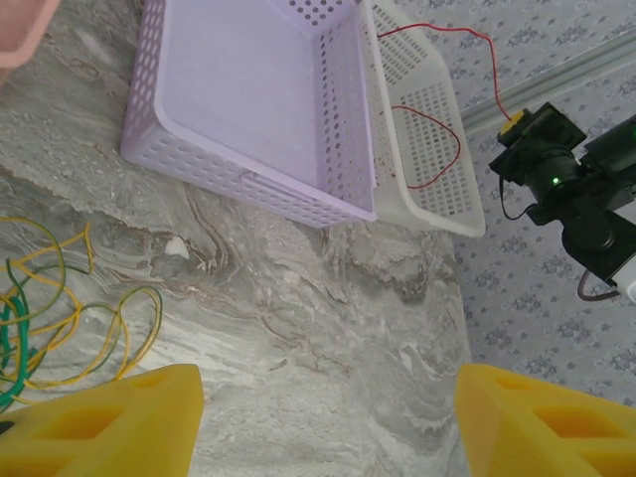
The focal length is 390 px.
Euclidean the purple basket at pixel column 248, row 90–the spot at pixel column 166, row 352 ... 29.6cm
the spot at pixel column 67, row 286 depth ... 26.0cm
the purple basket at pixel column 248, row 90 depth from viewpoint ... 44.3cm
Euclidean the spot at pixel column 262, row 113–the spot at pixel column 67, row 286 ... 28.0cm
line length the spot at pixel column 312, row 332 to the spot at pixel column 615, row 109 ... 69.7cm
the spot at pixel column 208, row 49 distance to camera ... 41.1cm
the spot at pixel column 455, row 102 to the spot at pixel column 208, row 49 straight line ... 45.1cm
